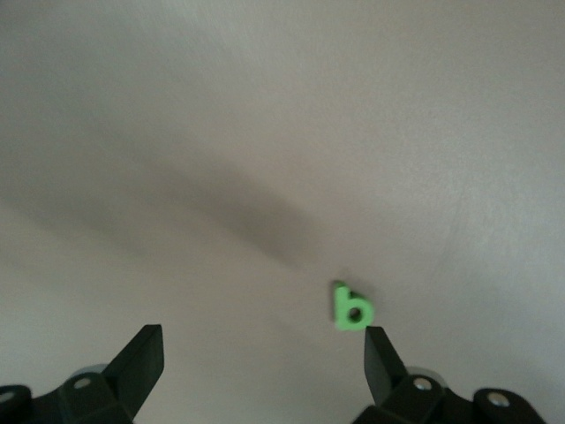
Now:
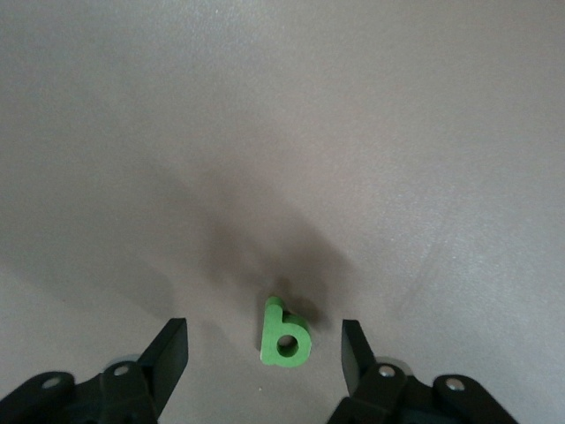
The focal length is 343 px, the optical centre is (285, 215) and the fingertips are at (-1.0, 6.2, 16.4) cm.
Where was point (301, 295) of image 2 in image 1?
[359, 277]
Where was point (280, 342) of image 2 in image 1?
[349, 313]
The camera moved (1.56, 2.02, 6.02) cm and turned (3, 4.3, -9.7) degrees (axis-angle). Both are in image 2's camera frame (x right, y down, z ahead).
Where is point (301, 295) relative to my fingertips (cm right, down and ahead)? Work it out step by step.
Match in image 1: (359, 277)
Lens distortion: small
Without the rotation = (359, 277) rotated by (-3, -4.3, 9.7) degrees = (320, 304)
Parallax in x = 320 − 301 = 19 px
Pixels from centre = 320 − 285 = 35 px
Depth = (focal length × move right − pixels from centre × move ahead) ÷ parallax = (343 × 1.56 − 35 × 6.02) ÷ 19 = (535.08 − 210.7) ÷ 19 = 324.38 ÷ 19 = 17.1 cm
Right of the camera = (x − centre x) × depth ÷ focal length = (301 − 285) × 17.1 ÷ 343 = 0.8 cm
Down from the camera = (y − centre y) × depth ÷ focal length = (295 − 215) × 17.1 ÷ 343 = 4.0 cm
Offset = (right, down, depth) − fingertips = (0.8, 4.0, 17.1) − (-1.0, 6.2, 16.4) = (1.8, -2.2, 0.7) cm
Would the fingertips close on that exact spot? no
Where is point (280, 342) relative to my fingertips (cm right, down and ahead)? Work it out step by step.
Match in image 1: (349, 313)
Lens distortion: small
Without the rotation = (349, 313) rotated by (-3, -4.3, 9.7) degrees = (305, 339)
Parallax in x = 305 − 280 = 25 px
Pixels from centre = 305 − 285 = 20 px
Depth = (focal length × move right − pixels from centre × move ahead) ÷ parallax = (343 × 1.56 − 20 × 6.02) ÷ 25 = (535.08 − 120.4) ÷ 25 = 414.68 ÷ 25 = 16.6 cm
Right of the camera = (x − centre x) × depth ÷ focal length = (280 − 285) × 16.6 ÷ 343 = -0.2 cm
Down from the camera = (y − centre y) × depth ÷ focal length = (342 − 215) × 16.6 ÷ 343 = 6.1 cm
Offset = (right, down, depth) − fingertips = (-0.2, 6.1, 16.6) − (-1.0, 6.2, 16.4) = (0.8, -0.1, 0.2) cm
Would the fingertips close on that exact spot? yes
